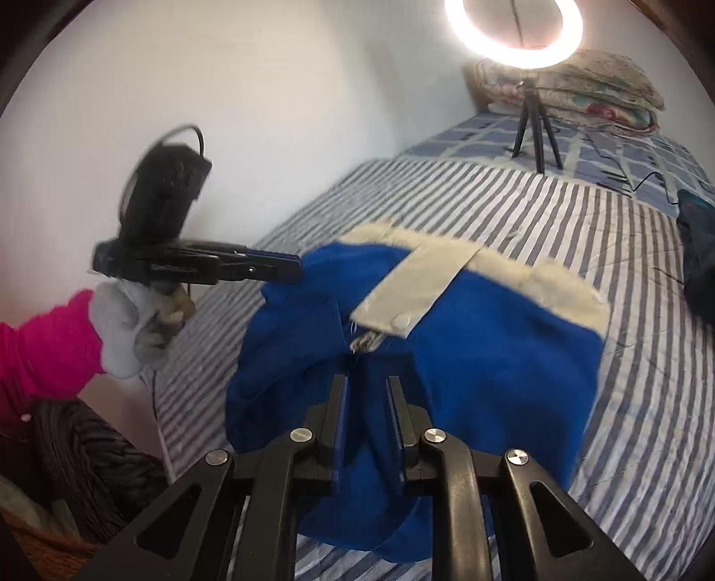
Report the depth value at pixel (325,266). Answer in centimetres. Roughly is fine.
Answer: Approximately 28 centimetres.
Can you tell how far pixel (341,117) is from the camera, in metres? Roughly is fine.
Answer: Approximately 0.53 metres.
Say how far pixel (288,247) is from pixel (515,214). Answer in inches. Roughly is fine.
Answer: Approximately 15 inches.
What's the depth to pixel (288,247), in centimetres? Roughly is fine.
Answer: Approximately 46 centimetres.
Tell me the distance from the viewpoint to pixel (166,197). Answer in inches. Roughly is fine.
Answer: Approximately 6 inches.
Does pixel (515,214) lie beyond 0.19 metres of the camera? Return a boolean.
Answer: True
